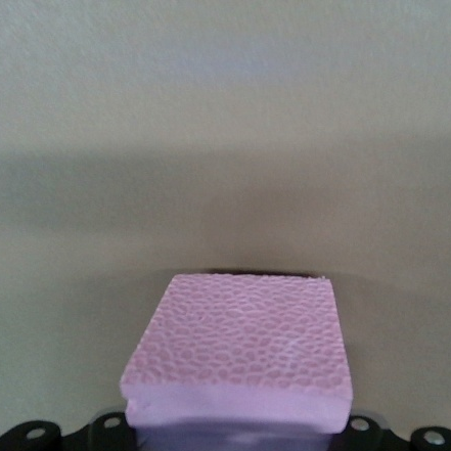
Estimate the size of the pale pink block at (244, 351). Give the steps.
Real span ≈ 5.9 cm
Endpoints: (136, 348), (346, 355)
Apparent span = √((346 - 136)² + (355 - 348)²) = 210 px
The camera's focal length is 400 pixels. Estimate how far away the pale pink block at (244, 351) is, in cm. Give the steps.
Distance from the camera = focal length · real span / apparent span = 400 · 5.9 / 210 = 11.2 cm
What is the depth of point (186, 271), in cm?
16.5
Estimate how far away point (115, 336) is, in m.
0.18
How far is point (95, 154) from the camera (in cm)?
14.7
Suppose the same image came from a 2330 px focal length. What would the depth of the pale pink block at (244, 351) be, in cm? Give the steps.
Distance from the camera = focal length · real span / apparent span = 2330 · 5.9 / 210 = 65.5 cm
